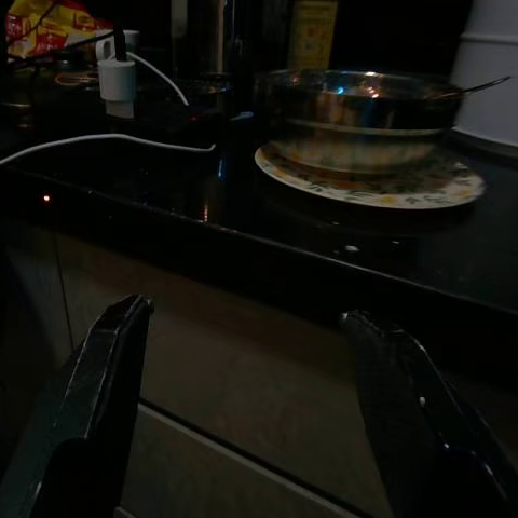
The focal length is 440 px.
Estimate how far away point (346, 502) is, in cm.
36.5
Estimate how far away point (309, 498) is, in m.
0.39
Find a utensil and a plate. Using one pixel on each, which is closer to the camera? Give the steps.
Utensil: pixel (348, 121), depth: about 32.1 cm
Plate: pixel (444, 182), depth: about 36.6 cm
Compare the depths: 32.1 < 36.6
Answer: utensil
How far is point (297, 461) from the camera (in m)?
0.37
